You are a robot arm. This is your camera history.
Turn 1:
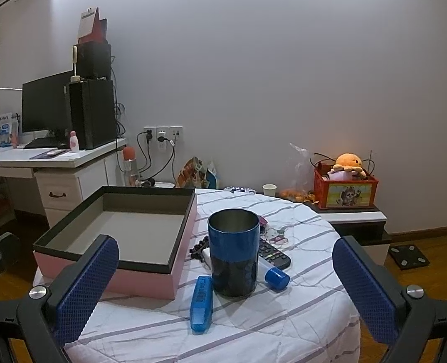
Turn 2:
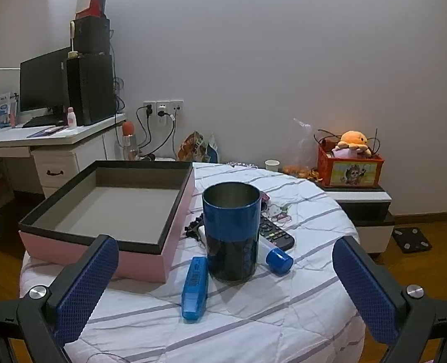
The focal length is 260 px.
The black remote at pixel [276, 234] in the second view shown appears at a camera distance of 375 mm.
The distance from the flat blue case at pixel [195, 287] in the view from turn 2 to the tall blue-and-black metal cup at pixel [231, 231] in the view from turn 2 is 80 mm.
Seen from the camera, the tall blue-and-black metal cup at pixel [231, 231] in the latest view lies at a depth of 269 mm.
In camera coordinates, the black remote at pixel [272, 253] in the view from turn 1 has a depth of 408 mm.
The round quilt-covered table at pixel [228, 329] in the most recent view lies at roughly 230 mm from the camera.
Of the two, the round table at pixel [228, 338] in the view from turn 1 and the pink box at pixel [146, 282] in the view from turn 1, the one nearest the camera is the round table.
